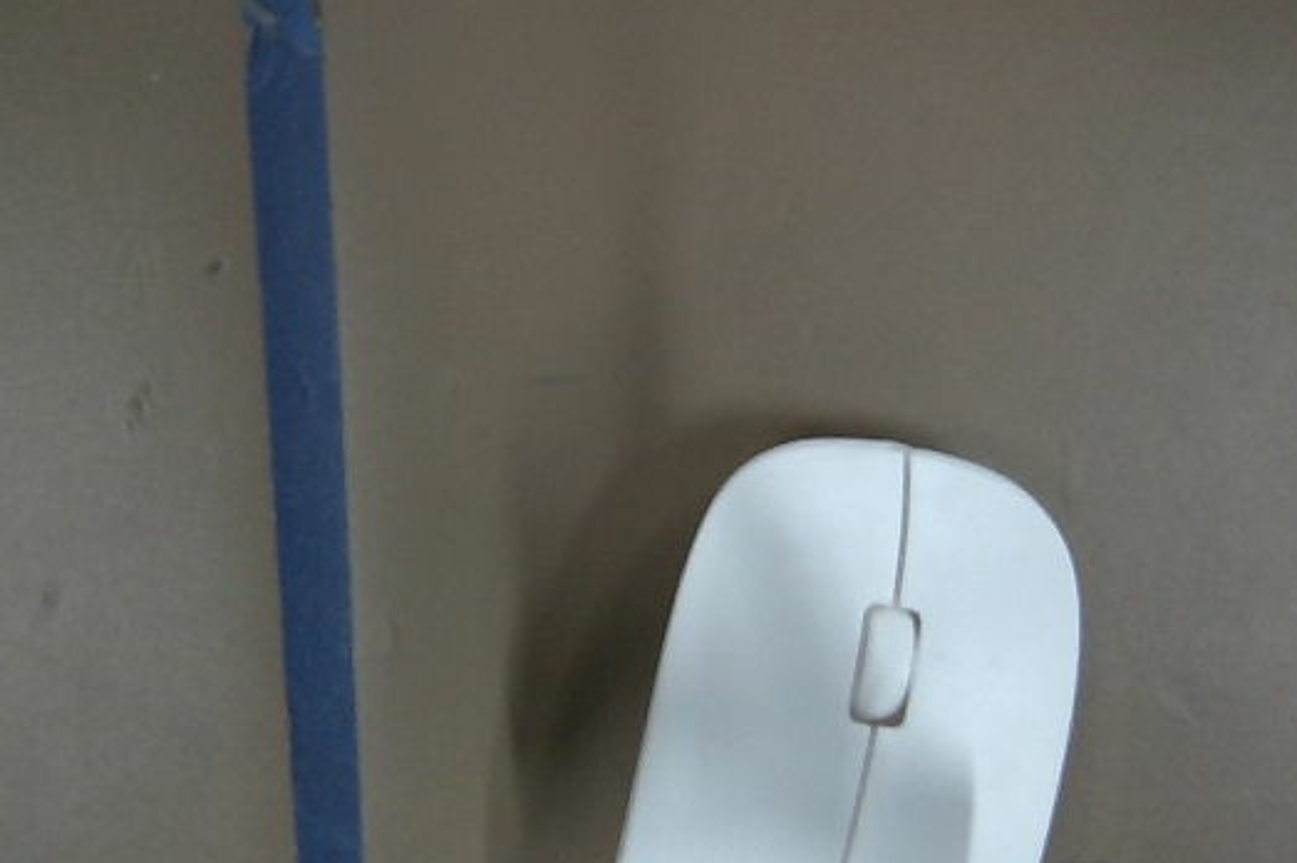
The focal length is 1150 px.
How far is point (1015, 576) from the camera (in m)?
0.15
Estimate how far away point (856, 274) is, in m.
0.16
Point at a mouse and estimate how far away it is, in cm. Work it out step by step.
Pixel: (849, 784)
Edge pixels: (643, 741), (1048, 832)
Span in pixels = √((1048 − 643)² + (832 − 741)²) = 415 px
True span ≈ 5.8 cm
Depth = focal length × true span ÷ span in pixels = 1150 × 5.8 ÷ 415 = 16.1 cm
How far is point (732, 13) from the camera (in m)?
0.15
